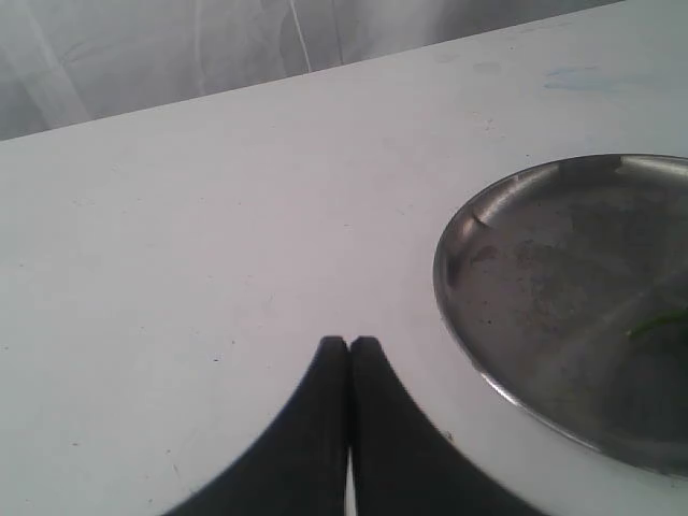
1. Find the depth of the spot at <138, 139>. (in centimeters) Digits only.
64.2
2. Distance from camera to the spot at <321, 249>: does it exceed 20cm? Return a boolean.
True
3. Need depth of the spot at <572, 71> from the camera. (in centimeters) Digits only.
59.6
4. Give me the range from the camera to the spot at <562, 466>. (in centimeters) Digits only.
23.6
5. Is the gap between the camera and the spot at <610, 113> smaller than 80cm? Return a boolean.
True
